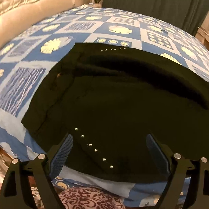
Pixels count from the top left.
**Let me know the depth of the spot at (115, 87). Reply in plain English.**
Seen from the camera, the spot at (115, 87) lies at a depth of 218 millimeters.

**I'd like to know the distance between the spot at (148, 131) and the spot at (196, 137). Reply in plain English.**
The estimated distance from the spot at (196, 137) to the spot at (148, 131) is 136 millimeters.

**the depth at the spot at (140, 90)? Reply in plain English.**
The scene depth at the spot at (140, 90) is 218 millimeters.

